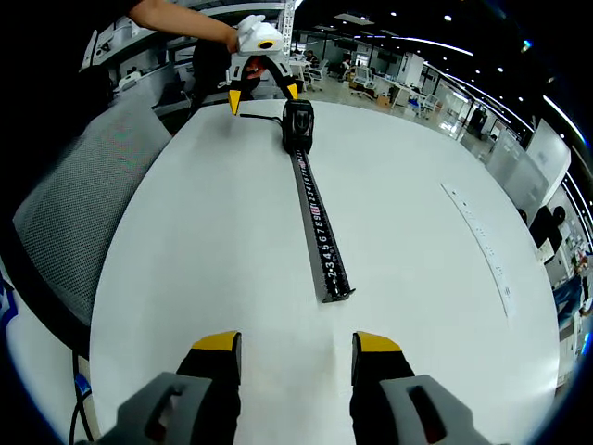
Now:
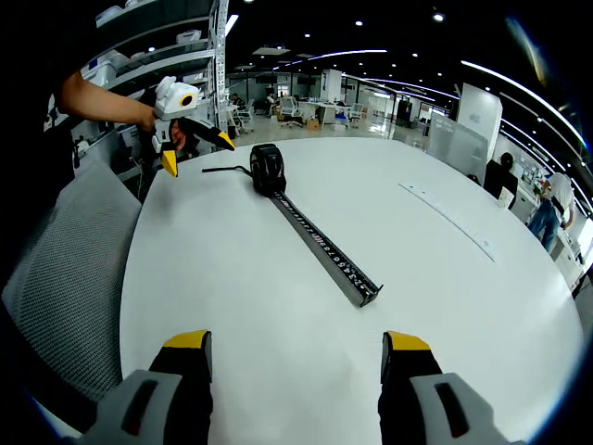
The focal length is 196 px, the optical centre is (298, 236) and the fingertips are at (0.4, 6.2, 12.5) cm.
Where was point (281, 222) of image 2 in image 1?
[289, 182]
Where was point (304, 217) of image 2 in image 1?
[314, 183]
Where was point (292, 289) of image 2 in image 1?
[271, 258]
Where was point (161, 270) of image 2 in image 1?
[162, 206]
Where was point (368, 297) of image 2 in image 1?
[335, 295]
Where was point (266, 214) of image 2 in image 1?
[279, 171]
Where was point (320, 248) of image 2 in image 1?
[310, 222]
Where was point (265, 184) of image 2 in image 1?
[289, 140]
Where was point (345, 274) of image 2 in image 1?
[321, 260]
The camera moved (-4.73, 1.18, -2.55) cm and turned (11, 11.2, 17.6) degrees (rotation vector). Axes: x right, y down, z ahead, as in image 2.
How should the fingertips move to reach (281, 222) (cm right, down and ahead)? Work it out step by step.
Same point in image 1: (289, 182)
Lens distortion: small
With the camera's turn undone = (289, 182) rotated by (-11, -11.2, -17.6) degrees = (241, 230)
Shift in x = 241 - 281 = -40 px
Pixels from centre = 241 - 298 = -57 px
Depth = (focal length × move right - pixels from centre × move ahead) / shift = (196 × (-4.73) - (-57) × (-2.55)) / (-40) = (-927.08 - 145.35) / (-40) = -1072.43 / (-40) = 26.8 cm
Right of the camera = (x - centre x) × depth / focal length = (281 - 298) × 26.8 / 196 = -2.3 cm
Down from the camera = (y - centre y) × depth / focal length = (222 - 236) × 26.8 / 196 = -1.9 cm
From the fingertips = (right, down, depth) - fingertips = (-2.3, -1.9, 26.8) - (0.4, 6.2, 12.5) = (-2.7, -8.1, 14.3) cm
Would the fingertips close on that exact spot? no
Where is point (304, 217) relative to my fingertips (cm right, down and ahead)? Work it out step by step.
Same point in image 1: (314, 183)
Lens distortion: small
With the camera's turn undone = (314, 183) rotated by (-11, -11.2, -17.6) degrees = (265, 225)
Shift in x = 265 - 304 = -39 px
Pixels from centre = 265 - 298 = -33 px
Depth = (focal length × move right - pixels from centre × move ahead) / shift = (196 × (-4.73) - (-33) × (-2.55)) / (-39) = (-927.08 - 84.15) / (-39) = -1011.23 / (-39) = 25.9 cm
Right of the camera = (x - centre x) × depth / focal length = (304 - 298) × 25.9 / 196 = 0.8 cm
Down from the camera = (y - centre y) × depth / focal length = (217 - 236) × 25.9 / 196 = -2.5 cm
From the fingertips = (right, down, depth) - fingertips = (0.8, -2.5, 25.9) - (0.4, 6.2, 12.5) = (0.4, -8.7, 13.4) cm
Would the fingertips close on that exact spot? no
